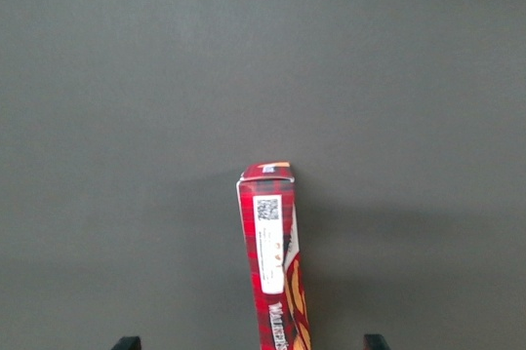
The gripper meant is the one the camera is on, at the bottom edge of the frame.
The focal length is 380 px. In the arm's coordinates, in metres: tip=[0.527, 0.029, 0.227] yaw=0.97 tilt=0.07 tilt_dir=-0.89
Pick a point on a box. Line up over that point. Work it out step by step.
Box: pixel (277, 305)
Spot straight below the gripper: (263, 251)
Offset right in the picture ≈ 0.010 m
Offset up in the picture ≈ -0.044 m
Picture right, in the arm's axes = (cos(yaw), sin(yaw)) = (cos(0.97), sin(0.97)) = (0.565, 0.825)
Picture up, in the arm's axes = (-sin(yaw), cos(yaw)) = (-0.825, 0.565)
Move = offset right × picture right + offset up × picture up = 0.010 × (0.565, 0.825) + (-0.044) × (-0.825, 0.565) = (0.042, -0.017) m
New position = tip + move = (0.527, 0.029) + (0.042, -0.017) = (0.569, 0.012) m
Length of the move = √(0.042² + (-0.017)²) = 0.045 m
Lined up to begin with (within 0.02 m)? 0.045 ≥ 0.02, so no
